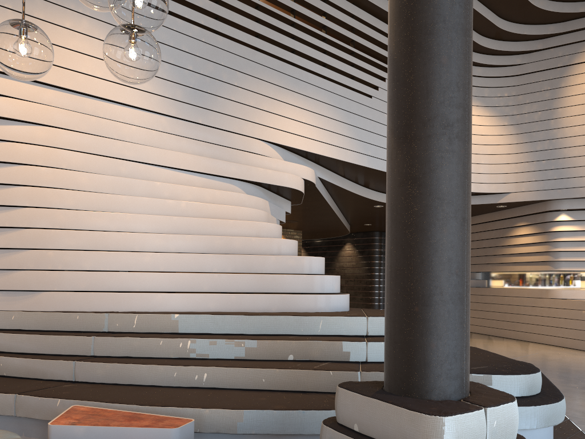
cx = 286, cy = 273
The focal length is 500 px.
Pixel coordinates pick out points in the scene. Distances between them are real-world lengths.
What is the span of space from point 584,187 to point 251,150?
20.6ft

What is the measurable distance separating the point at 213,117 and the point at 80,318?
8.68 feet

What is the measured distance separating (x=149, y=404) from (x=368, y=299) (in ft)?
40.6

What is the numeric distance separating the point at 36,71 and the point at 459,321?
1.80 metres

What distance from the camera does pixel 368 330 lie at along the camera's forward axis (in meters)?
4.24

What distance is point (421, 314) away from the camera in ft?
7.00

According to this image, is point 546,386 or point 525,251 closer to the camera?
point 546,386

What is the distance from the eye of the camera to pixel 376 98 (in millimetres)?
7581

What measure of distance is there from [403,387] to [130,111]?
400 cm

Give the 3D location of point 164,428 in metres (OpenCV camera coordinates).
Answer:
(-0.68, 0.86, 2.81)

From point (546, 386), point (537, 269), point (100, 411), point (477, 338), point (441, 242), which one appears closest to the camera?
point (441, 242)

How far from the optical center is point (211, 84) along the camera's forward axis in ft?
18.2

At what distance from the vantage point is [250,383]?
3751 millimetres

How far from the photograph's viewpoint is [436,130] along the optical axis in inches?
83.9

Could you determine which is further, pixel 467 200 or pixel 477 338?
pixel 477 338

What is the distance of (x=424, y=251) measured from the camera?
213 centimetres

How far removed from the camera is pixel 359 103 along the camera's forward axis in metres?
7.30

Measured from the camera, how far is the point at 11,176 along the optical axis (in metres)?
4.27

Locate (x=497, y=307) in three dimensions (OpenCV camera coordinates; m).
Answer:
(4.69, 0.75, 11.21)

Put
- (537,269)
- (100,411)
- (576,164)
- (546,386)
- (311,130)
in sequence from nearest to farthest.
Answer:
(100,411) < (546,386) < (311,130) < (576,164) < (537,269)

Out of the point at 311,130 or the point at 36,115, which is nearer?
the point at 36,115

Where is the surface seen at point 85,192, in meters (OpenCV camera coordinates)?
(-1.81, -0.73, 4.53)

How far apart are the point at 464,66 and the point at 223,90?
3963mm
